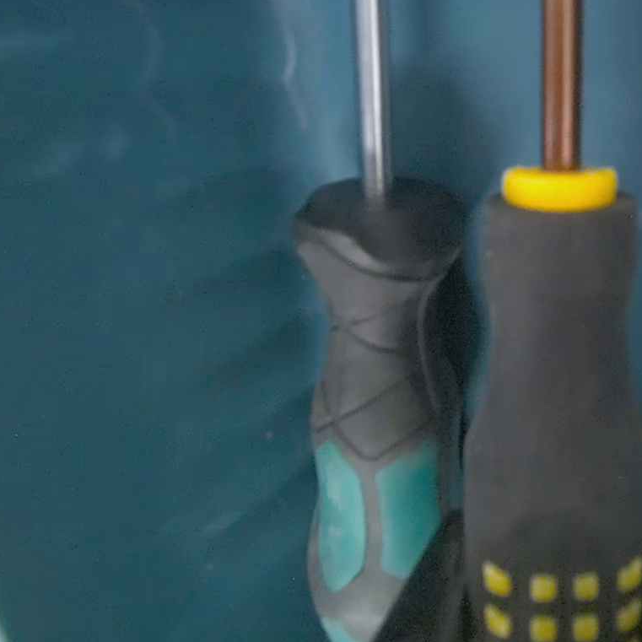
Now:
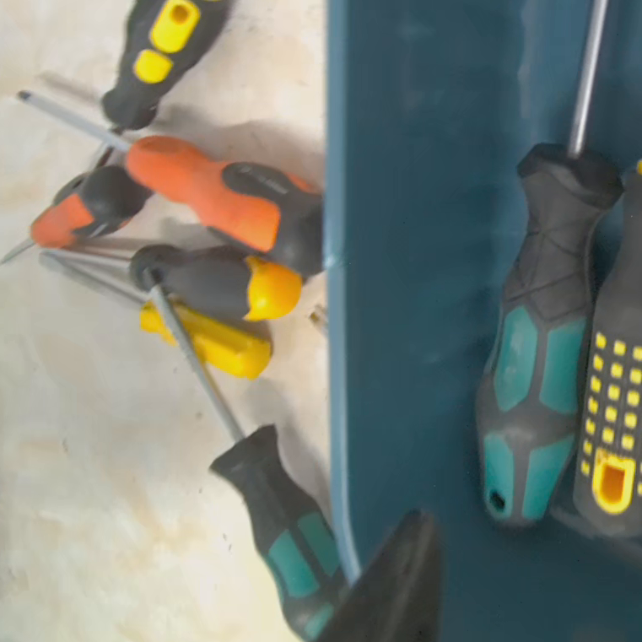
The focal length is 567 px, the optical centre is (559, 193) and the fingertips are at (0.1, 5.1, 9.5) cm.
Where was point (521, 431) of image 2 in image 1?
[367, 616]
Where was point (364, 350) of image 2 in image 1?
[47, 588]
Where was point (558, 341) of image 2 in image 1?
[393, 486]
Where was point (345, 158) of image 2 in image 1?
out of view
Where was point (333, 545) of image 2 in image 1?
out of view
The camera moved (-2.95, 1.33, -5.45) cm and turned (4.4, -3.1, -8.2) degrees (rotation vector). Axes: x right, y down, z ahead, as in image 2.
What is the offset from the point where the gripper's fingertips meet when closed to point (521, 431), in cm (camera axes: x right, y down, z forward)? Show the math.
Match in image 1: (367, 616)
Lens distortion: small
Without the rotation = (367, 616) rotated by (-4.4, 3.1, 8.2) degrees = (327, 646)
Disparity in y = 646 - 431 = 215 px
Pixels from centre = 646 - 193 = 453 px
Depth = (focal length * move down - pixels from centre * move ahead) / disparity = (567 * 1.33 - 453 * (-5.45)) / 215 = (754.11 - (-2468.85)) / 215 = 3222.96 / 215 = 15.0 cm
Right of the camera: about -1.0 cm
Down from the camera: about 5.8 cm
From the fingertips = (right, down, depth) - fingertips = (-1.0, 5.8, 15.0) - (0.1, 5.1, 9.5) = (-1.1, 0.7, 5.5) cm
If I closed now, would that point be between the fingertips? no
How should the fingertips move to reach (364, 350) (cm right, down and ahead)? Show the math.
Match in image 1: (47, 588)
Lens distortion: small
Without the rotation = (47, 588) rotated by (-4.4, 3.1, 8.2) degrees = (23, 557)
Disparity in x = 23 - 364 = -341 px
Pixels from centre = 23 - 559 = -536 px
Depth = (focal length * move right - pixels from centre * move ahead) / disparity = (567 * (-2.95) - (-536) * (-5.45)) / (-341) = (-1672.65 - 2921.2) / (-341) = -4593.85 / (-341) = 13.5 cm
Right of the camera: about -4.6 cm
Down from the camera: about 3.5 cm
From the fingertips = (right, down, depth) - fingertips = (-4.6, 3.5, 13.5) - (0.1, 5.1, 9.5) = (-4.7, -1.6, 4.0) cm
If I closed now, would that point be between the fingertips? no
